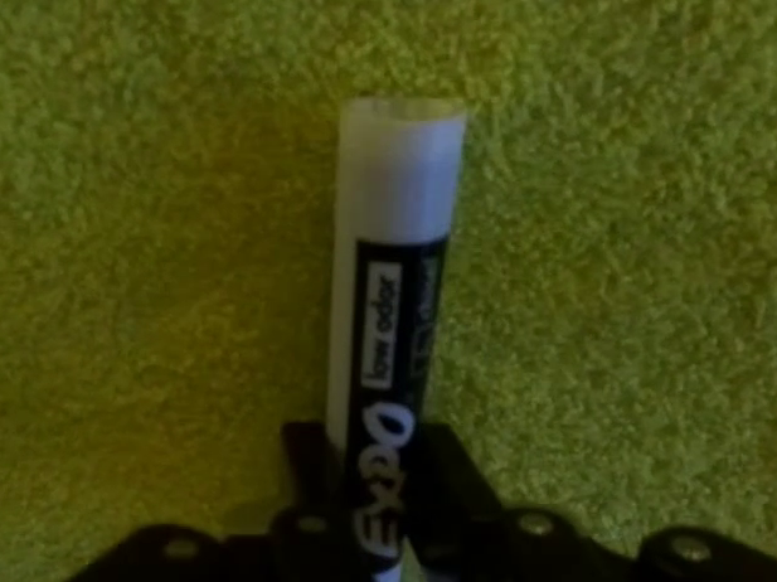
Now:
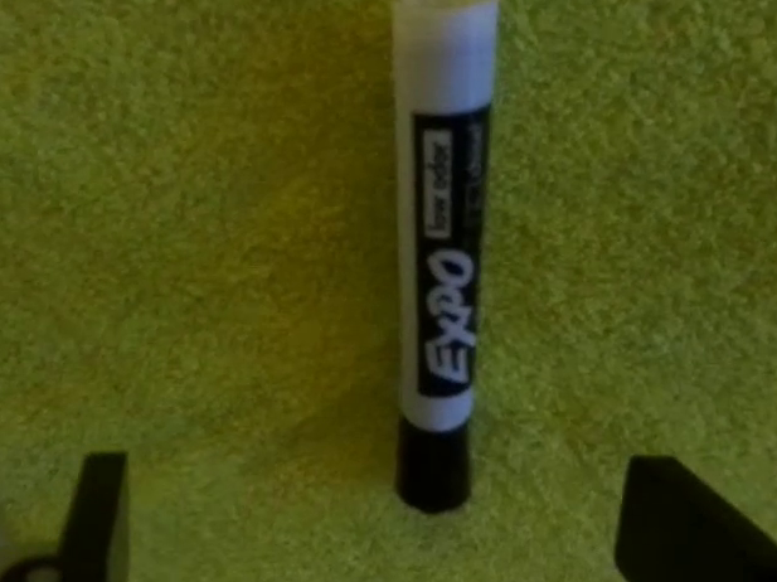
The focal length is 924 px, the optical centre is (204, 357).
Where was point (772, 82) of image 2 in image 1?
[768, 253]
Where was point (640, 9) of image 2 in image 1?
[631, 151]
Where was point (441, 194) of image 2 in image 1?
[384, 337]
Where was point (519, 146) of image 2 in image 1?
[474, 288]
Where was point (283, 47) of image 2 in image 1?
[210, 137]
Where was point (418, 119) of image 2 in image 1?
[363, 246]
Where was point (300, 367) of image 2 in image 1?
[191, 511]
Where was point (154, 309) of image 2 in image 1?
[21, 426]
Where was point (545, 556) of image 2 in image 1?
out of view
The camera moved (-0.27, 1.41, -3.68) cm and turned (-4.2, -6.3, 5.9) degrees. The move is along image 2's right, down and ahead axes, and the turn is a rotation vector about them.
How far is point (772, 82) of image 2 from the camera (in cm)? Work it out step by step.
Same point in image 1: (768, 253)
Lens distortion: small
With the camera's turn undone = (768, 253) rotated by (4.2, 6.3, -5.9) degrees = (908, 104)
Shift in x = 908 - 772 = 136 px
Pixels from centre = 908 - 204 = 704 px
Depth = (focal length * move right - pixels from centre * move ahead) / shift = (924 * (-0.27) - 704 * (-3.68)) / 136 = (-249.48 - (-2590.72)) / 136 = 2341.24 / 136 = 17.2 cm
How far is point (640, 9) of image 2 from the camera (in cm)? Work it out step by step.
Same point in image 1: (631, 151)
Lens distortion: small
With the camera's turn undone = (631, 151) rotated by (4.2, 6.3, -5.9) degrees = (743, 12)
Shift in x = 743 - 640 = 103 px
Pixels from centre = 743 - 204 = 539 px
Depth = (focal length * move right - pixels from centre * move ahead) / shift = (924 * (-0.27) - 539 * (-3.68)) / 103 = (-249.48 - (-1983.52)) / 103 = 1734.04 / 103 = 16.8 cm
